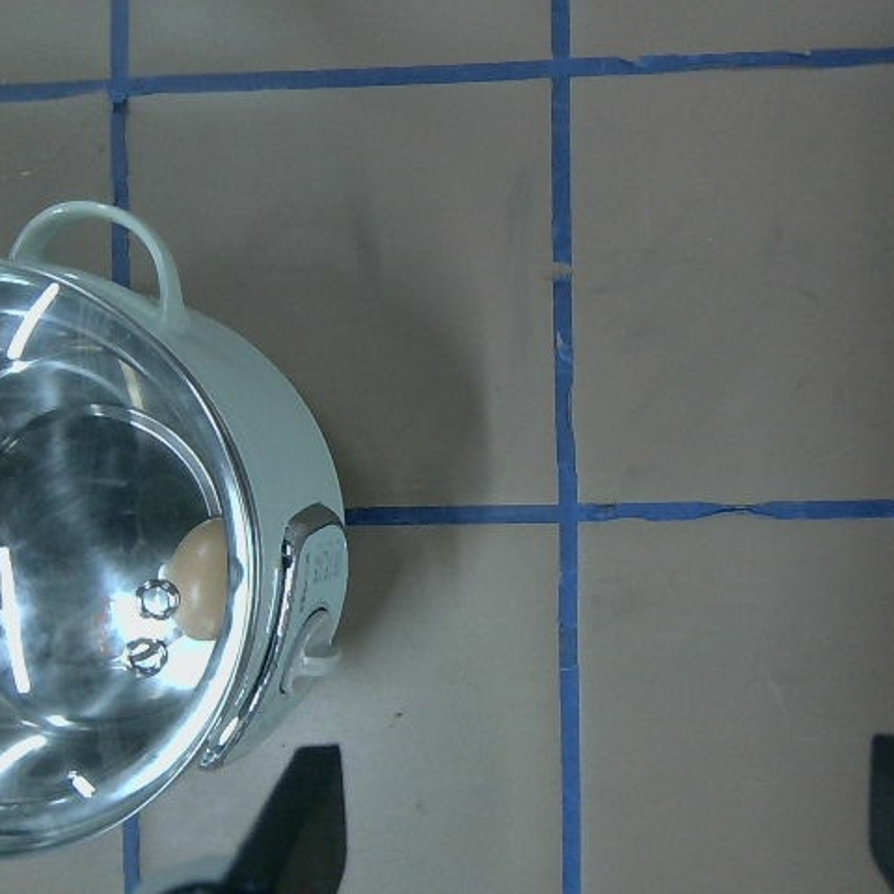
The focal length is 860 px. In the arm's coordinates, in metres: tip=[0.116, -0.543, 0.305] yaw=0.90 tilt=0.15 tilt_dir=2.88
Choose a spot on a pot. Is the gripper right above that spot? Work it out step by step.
Pot: at (142, 539)
Where the gripper would land: (595, 578)
Offset right in the picture ≈ -0.228 m
Offset up in the picture ≈ 0.027 m
Picture right, in the arm's axes = (cos(yaw), sin(yaw)) = (cos(0.90), sin(0.90)) = (0.622, 0.783)
Picture up, in the arm's axes = (-sin(yaw), cos(yaw)) = (-0.783, 0.622)
Move = offset right × picture right + offset up × picture up = -0.228 × (0.622, 0.783) + 0.027 × (-0.783, 0.622) = (-0.163, -0.162) m
New position = tip + move = (0.116, -0.543) + (-0.163, -0.162) = (-0.047, -0.705) m
Distance to move = √((-0.163)² + (-0.162)²) = 0.230 m
Lined up (within 0.02 m)? 0.230 ≥ 0.02, so no
